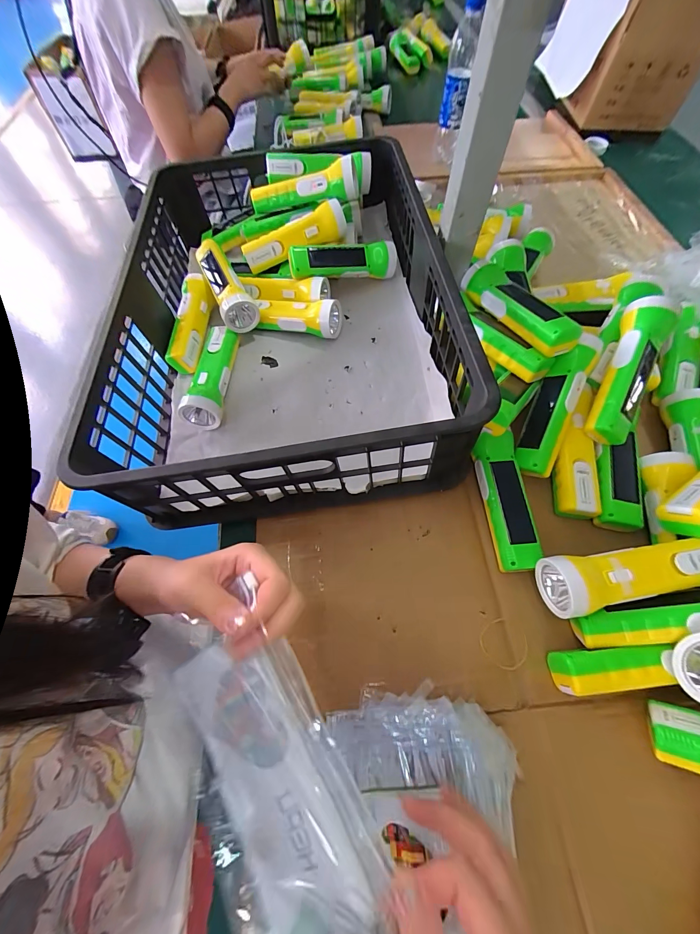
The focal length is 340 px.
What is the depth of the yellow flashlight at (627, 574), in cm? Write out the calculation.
Opposite edges: (538, 590), (699, 569)
Physical span ≈ 15.4 cm
Span in the image = sqrt((699 - 538)^2 + (590 - 569)^2) = 162 px
Distance = focal length * physical span / span in the image = 340 * 15.4 / 162 = 32.3 cm
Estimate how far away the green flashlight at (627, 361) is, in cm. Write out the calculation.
Opposite edges: (660, 295), (598, 443)
Physical span ≈ 18.3 cm
Span in the image = sqrt((660 - 598)^2 + (443 - 295)^2) = 160 px
Distance = focal length * physical span / span in the image = 340 * 18.3 / 160 = 38.9 cm
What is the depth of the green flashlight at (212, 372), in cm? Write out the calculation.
Opposite edges: (222, 325), (197, 426)
Physical span ≈ 14.7 cm
Span in the image = sqrt((222 - 197)^2 + (426 - 325)^2) = 104 px
Distance = focal length * physical span / span in the image = 340 * 14.7 / 104 = 48.1 cm
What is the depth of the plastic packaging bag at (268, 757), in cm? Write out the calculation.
Opposite edges: (193, 620), (292, 933)
Physical span ≈ 20.6 cm
Span in the image = sqrt((292 - 193)^2 + (933 - 620)^2) = 328 px
Distance = focal length * physical span / span in the image = 340 * 20.6 / 328 = 21.4 cm
